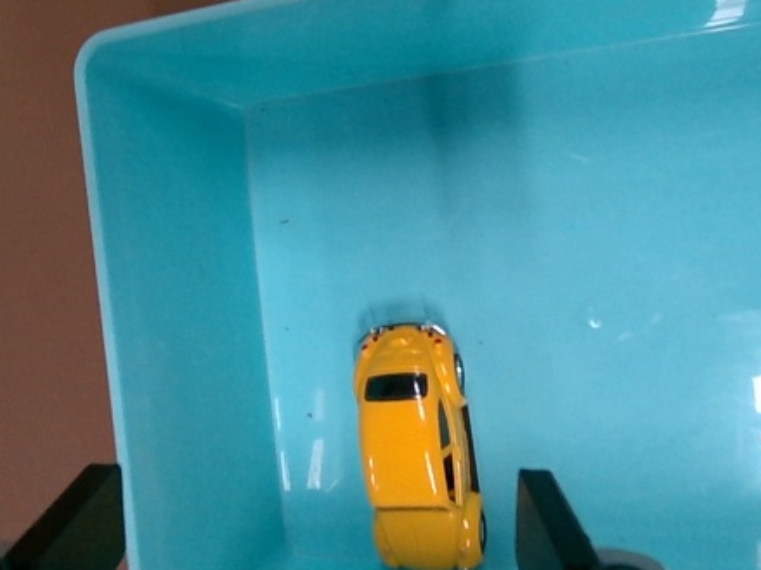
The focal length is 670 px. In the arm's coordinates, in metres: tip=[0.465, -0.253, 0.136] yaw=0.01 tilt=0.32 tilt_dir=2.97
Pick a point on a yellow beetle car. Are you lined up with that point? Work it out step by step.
Yellow beetle car: pixel (409, 376)
Spot straight below the gripper: (426, 371)
Error right in the picture: about -0.007 m
Error up in the picture: about -0.003 m
Picture right, in the arm's axes = (cos(yaw), sin(yaw)) = (cos(0.01), sin(0.01)) = (1.000, 0.010)
Picture up, in the arm's axes = (-sin(yaw), cos(yaw)) = (-0.010, 1.000)
Move = error right * picture right + error up * picture up = -0.007 * (1.000, 0.010) + (-0.003) * (-0.010, 1.000) = (-0.007, -0.003) m
Target = tip + move = (0.465, -0.253) + (-0.007, -0.003) = (0.458, -0.256) m
Length of the move = sqrt((-0.007)^2 + (-0.003)^2) = 0.008 m
Lined up (within 0.02 m)? 0.008 < 0.02, so yes
